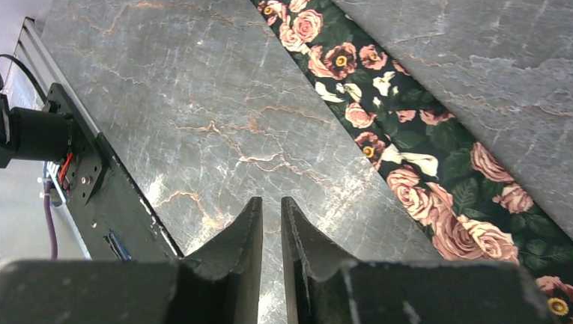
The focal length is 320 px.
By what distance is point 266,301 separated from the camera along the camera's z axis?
0.24m

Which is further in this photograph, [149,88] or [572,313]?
[149,88]

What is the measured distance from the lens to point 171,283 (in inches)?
1.30

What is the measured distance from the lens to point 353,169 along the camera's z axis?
0.681ft

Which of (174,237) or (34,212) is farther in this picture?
(34,212)

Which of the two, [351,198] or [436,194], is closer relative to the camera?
[436,194]

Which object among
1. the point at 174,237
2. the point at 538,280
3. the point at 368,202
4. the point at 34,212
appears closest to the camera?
the point at 538,280

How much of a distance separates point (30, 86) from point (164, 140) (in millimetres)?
372

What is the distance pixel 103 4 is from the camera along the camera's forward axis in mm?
404

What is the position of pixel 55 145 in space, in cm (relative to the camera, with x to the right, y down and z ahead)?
(-28.2, -2.0, 38.1)

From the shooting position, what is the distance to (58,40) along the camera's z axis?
1.559 feet

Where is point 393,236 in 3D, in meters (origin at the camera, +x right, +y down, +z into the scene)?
(0.063, 0.044, 0.191)

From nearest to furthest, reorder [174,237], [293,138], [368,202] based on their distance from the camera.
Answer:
[368,202]
[293,138]
[174,237]

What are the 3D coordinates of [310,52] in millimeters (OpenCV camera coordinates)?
(16, -75, 223)

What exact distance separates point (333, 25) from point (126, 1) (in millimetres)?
289

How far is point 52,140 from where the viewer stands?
1.240 feet

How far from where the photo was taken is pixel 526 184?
15.9 centimetres

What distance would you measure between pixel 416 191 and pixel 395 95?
0.06 metres

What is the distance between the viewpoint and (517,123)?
0.16m

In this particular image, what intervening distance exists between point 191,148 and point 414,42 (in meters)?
0.20

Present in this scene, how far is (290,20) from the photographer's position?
22.7 centimetres

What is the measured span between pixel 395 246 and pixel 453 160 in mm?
59

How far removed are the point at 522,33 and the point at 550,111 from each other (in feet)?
0.14
